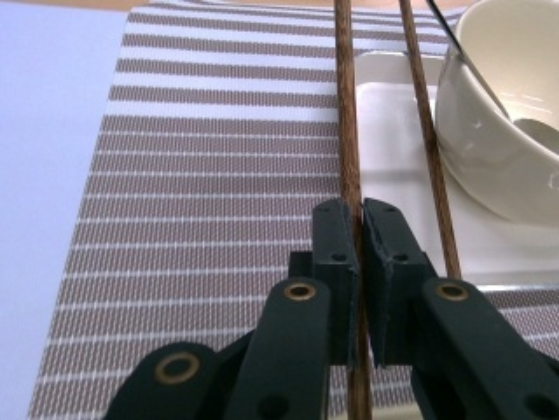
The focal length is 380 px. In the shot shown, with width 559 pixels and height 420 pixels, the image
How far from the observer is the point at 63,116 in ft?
0.670

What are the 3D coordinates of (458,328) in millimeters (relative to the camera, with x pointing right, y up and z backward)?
(29, -19, -59)

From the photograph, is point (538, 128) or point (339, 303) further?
point (538, 128)

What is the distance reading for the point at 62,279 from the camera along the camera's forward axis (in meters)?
0.159

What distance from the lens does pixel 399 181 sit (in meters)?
0.194

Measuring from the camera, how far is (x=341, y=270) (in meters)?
0.077

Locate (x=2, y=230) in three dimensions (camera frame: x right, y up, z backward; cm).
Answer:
(-11.5, -0.8, -16.9)

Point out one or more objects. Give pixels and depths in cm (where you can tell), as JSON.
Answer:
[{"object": "white square plate", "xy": [399, 132], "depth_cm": 21.3}, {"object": "metal spoon", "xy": [547, 139]}, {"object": "striped mat", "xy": [207, 217], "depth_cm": 17.8}]

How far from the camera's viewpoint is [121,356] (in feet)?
0.475

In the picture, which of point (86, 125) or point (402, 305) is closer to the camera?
point (402, 305)

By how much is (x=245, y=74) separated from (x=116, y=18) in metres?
0.094

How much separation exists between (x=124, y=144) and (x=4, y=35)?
0.111 meters

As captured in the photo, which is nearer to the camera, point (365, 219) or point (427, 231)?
point (365, 219)

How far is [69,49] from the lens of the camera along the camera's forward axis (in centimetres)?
23.2

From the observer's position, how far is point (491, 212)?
0.187 metres

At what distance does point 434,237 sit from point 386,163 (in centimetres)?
4.7

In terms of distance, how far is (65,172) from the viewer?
18.6 centimetres

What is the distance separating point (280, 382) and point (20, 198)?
0.172 meters
